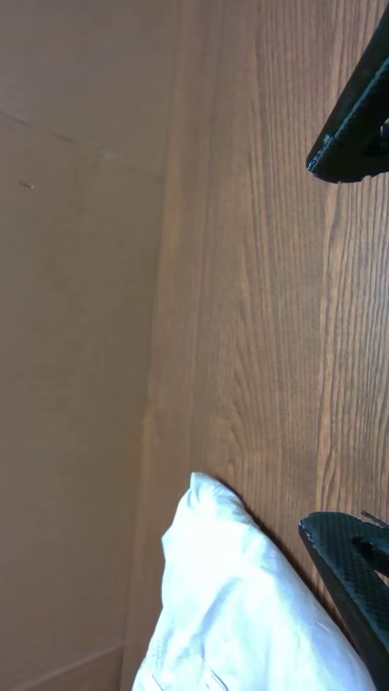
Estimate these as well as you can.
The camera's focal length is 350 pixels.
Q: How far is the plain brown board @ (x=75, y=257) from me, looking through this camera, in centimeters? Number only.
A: 55.6
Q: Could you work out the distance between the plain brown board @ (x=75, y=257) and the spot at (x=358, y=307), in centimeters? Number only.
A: 43.9
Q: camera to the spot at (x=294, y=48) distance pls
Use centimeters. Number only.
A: 37.7
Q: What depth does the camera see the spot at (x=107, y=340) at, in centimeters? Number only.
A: 57.7
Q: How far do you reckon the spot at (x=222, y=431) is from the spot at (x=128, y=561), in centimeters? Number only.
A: 34.4
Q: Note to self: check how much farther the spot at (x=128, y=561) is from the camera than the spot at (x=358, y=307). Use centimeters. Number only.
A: 30.5
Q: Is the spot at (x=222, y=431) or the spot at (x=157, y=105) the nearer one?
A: spot at (x=222, y=431)
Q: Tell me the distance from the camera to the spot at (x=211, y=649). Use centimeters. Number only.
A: 32.1
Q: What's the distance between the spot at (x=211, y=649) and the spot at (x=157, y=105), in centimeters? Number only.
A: 81.0
